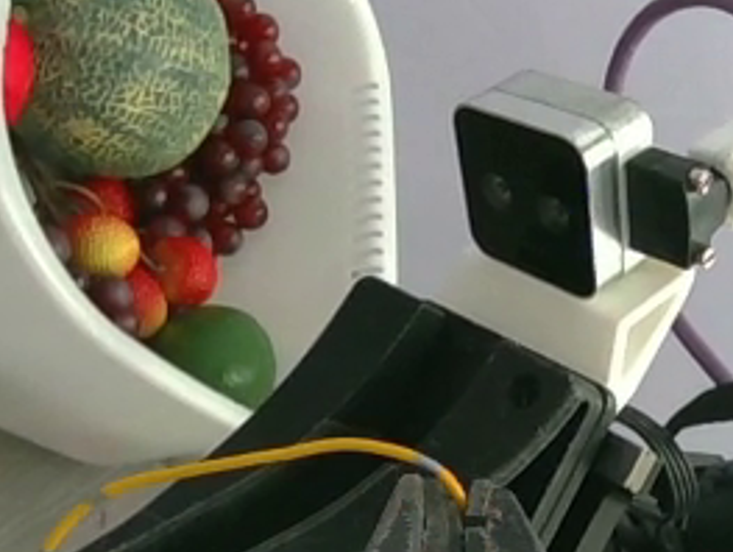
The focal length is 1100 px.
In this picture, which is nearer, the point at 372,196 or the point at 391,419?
the point at 391,419

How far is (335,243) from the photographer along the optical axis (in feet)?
2.065

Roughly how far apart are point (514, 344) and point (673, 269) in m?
0.044

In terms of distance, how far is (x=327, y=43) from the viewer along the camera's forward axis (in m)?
0.684

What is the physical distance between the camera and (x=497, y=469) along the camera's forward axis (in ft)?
0.672

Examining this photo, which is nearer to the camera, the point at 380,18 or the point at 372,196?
the point at 372,196

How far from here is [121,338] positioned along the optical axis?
0.411 meters

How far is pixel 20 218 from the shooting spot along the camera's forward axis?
37.7 cm

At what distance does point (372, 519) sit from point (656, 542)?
0.330 feet

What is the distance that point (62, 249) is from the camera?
476 mm

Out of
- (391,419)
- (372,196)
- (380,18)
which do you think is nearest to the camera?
(391,419)

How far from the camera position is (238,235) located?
0.646m

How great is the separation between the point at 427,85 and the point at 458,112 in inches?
26.36

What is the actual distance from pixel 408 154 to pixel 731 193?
70.4cm

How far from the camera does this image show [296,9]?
0.681m

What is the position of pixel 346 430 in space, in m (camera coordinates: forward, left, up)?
(0.232, 0.004, -0.033)

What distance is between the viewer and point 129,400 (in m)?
0.456

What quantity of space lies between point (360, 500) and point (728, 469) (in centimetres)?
11.7

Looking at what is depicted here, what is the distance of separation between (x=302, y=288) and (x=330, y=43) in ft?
0.530

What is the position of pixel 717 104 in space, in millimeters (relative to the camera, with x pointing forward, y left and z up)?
(827, -270, 131)

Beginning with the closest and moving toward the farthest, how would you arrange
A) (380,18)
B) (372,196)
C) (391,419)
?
(391,419) < (372,196) < (380,18)

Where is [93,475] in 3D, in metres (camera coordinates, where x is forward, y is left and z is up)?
(0.584, 0.142, -0.105)
